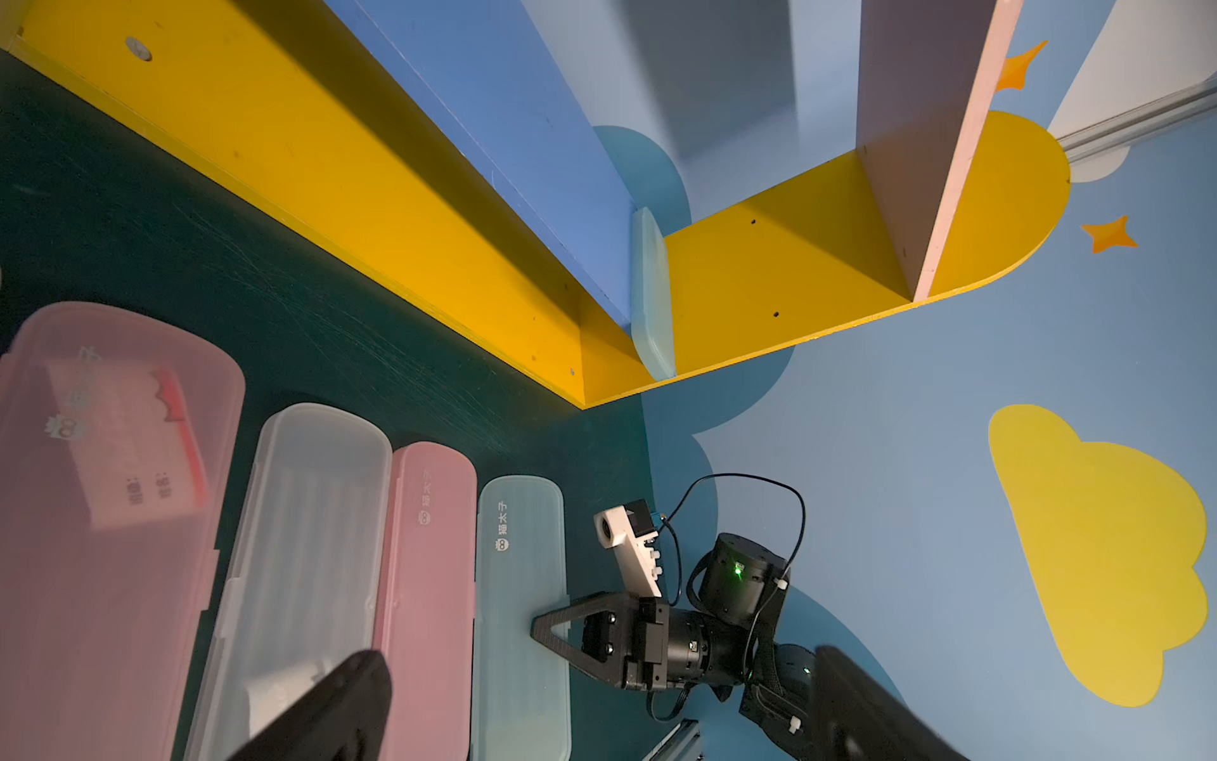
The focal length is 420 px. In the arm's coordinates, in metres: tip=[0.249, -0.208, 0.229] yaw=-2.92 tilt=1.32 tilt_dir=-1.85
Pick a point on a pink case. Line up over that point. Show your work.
Pink case: pixel (424, 606)
Spot straight below the gripper: (170, 673)
Offset right in the image ≈ 0.126 m
Offset up in the image ≈ 0.040 m
Image right, in the arm's axes = (cos(yaw), sin(yaw)) = (cos(-2.92), sin(-2.92)) = (-0.976, -0.220)
Image up, in the arm's axes = (-sin(yaw), cos(yaw)) = (0.220, -0.976)
Move = offset right * image right + offset up * image up = 0.126 * (-0.976, -0.220) + 0.040 * (0.220, -0.976) = (-0.114, -0.067) m
New position = tip + move = (0.249, -0.208) + (-0.114, -0.067) = (0.135, -0.275) m
Distance to move = sqrt((-0.114)^2 + (-0.067)^2) = 0.132 m
Lined up already (within 0.02 m)? 0.132 >= 0.02, so no
